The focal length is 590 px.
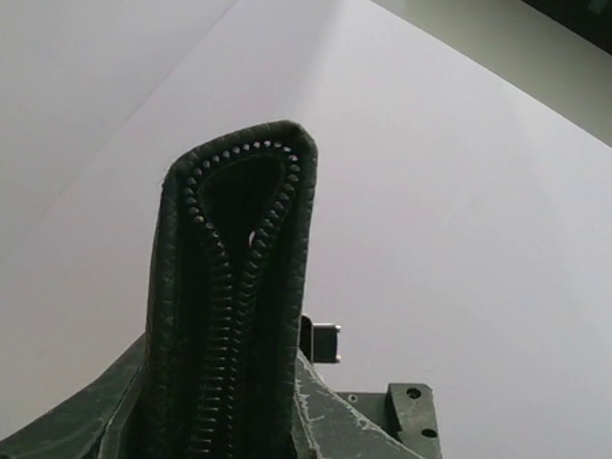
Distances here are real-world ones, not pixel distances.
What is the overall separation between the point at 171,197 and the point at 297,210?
2.0 centimetres

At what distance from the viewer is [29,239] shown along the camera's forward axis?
3.070ft

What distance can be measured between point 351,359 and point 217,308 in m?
0.747

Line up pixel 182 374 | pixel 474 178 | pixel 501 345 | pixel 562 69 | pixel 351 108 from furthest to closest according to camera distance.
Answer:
pixel 562 69 → pixel 351 108 → pixel 474 178 → pixel 501 345 → pixel 182 374

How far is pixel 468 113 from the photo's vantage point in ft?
2.912

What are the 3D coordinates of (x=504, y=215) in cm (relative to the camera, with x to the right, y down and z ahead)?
(27.1, -1.8, 84.0)

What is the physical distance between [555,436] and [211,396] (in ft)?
2.550

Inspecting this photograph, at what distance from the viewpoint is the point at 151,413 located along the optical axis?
9.0 cm

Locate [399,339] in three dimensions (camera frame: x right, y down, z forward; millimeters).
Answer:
(125, 150, 813)

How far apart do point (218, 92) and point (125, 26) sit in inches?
7.34

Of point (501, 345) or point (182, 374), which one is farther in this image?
point (501, 345)

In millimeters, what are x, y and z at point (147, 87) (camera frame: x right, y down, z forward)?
(-262, -233, 953)

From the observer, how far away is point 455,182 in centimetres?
86.2

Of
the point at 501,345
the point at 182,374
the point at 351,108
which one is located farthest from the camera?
the point at 351,108

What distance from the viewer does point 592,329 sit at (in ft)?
2.576

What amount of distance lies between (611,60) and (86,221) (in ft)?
9.011

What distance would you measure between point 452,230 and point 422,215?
4.6 centimetres

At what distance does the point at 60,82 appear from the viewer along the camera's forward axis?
796mm

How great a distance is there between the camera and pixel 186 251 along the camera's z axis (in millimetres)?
91

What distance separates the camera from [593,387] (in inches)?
30.14

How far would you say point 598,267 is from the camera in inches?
31.69

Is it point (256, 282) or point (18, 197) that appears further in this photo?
point (18, 197)
